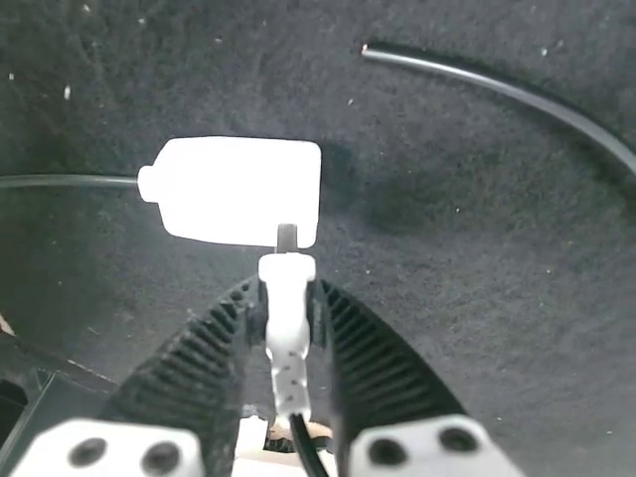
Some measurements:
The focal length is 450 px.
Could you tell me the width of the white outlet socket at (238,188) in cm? 3.2 centimetres
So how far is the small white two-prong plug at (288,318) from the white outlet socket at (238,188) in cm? 3.9 centimetres
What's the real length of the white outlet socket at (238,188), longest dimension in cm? 5.3 centimetres
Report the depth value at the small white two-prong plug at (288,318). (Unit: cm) 12.4 centimetres
